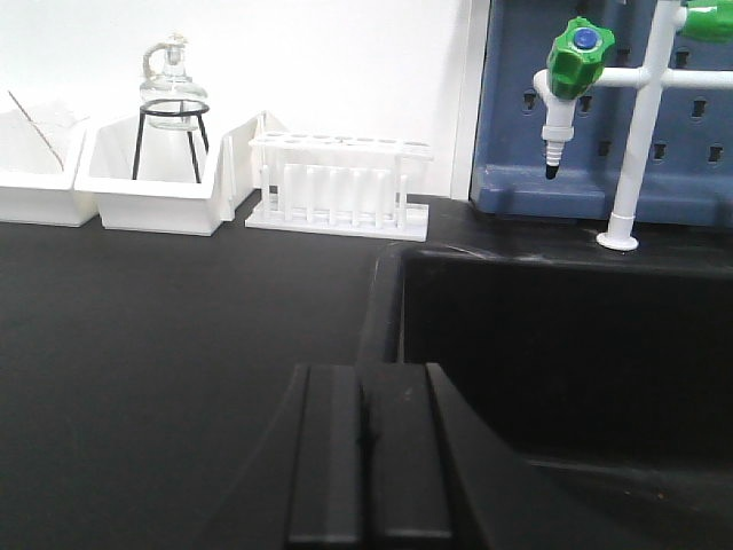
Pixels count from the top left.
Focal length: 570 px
How far apart are the surface at (x=233, y=395) and the black sink at pixel (x=572, y=345) in real space, point to point?
I'd say 425 millimeters.

Give me the range from the camera to the surface at (x=46, y=253).
The camera is 596 millimeters from the surface at (x=46, y=253).

If you measured from the camera, would the surface at (x=233, y=395) or the black sink at pixel (x=572, y=345) be closer?
The surface at (x=233, y=395) is nearer.

